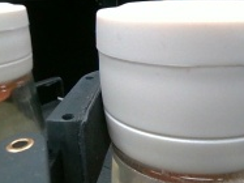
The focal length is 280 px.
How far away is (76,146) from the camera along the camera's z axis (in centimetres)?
7.3

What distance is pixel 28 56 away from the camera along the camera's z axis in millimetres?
146

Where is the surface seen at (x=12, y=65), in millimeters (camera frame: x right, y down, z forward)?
(-50, -12, 140)

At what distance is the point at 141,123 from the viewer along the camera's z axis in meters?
0.067

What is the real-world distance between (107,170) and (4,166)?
0.171 m

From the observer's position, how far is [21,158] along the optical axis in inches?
2.64

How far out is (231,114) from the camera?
6.0cm

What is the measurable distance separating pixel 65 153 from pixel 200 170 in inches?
1.30

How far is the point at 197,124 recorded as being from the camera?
61 mm

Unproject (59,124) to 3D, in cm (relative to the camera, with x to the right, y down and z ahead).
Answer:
(-1.5, 0.8, 7.3)

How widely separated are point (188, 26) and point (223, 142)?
2.7 centimetres

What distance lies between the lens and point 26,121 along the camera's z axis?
15.4 centimetres

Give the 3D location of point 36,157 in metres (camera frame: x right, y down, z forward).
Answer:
(-0.018, 0.014, 0.067)

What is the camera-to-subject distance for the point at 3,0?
102.0 cm

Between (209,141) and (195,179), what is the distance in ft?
0.036

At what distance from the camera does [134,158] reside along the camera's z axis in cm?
7.3

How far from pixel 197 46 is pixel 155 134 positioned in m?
0.023
